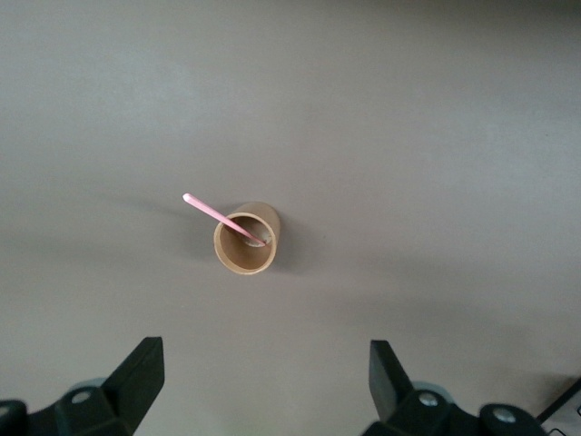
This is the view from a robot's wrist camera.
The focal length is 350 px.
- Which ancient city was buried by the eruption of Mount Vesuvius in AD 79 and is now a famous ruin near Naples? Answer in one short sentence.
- The city was Pompeii.
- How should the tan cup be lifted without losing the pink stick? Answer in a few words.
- Grip its sides and keep it upright.
- How far away along the pointing direction is the spot at (218, 214) from the gripper fingertips? Tell me briefly.
- Close to 25.7 centimeters.
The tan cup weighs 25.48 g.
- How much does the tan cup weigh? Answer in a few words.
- 25.48 g
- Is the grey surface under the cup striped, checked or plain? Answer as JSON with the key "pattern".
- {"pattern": "plain"}
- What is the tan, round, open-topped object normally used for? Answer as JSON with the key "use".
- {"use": "holding drinks or small items"}
- From the end effector's own viewpoint, up or down to point at the spot at (218, 214)? Answer in a sentence.
- Move the hand up.
- Compared with the jaws, is the spot at (218, 214) on the left or the right? Tell me briefly.
- Left for the spot at (218, 214).
